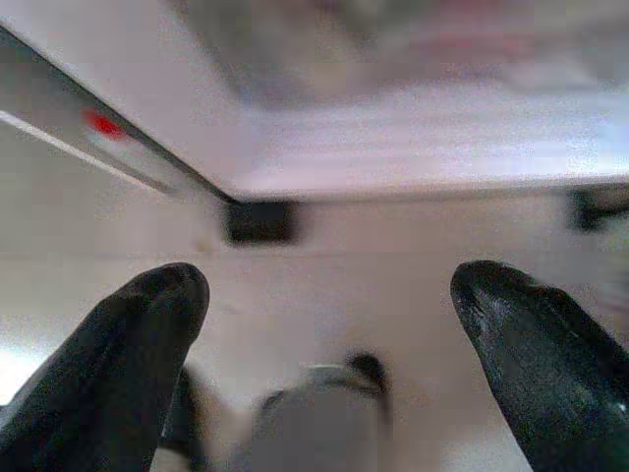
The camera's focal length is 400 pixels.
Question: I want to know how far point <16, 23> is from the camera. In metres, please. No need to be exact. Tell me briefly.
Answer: Point <16, 23> is at a depth of 0.24 metres.

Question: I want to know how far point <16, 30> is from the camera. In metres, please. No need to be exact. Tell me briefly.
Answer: Point <16, 30> is at a depth of 0.24 metres.

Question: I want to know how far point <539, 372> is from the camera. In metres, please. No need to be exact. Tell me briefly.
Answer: Point <539, 372> is at a depth of 0.07 metres.

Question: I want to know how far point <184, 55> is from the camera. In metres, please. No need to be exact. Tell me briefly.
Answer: Point <184, 55> is at a depth of 0.42 metres.

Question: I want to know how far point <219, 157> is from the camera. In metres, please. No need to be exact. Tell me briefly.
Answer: Point <219, 157> is at a depth of 0.54 metres.

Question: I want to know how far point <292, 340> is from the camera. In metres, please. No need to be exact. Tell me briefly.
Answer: Point <292, 340> is at a depth of 0.63 metres.

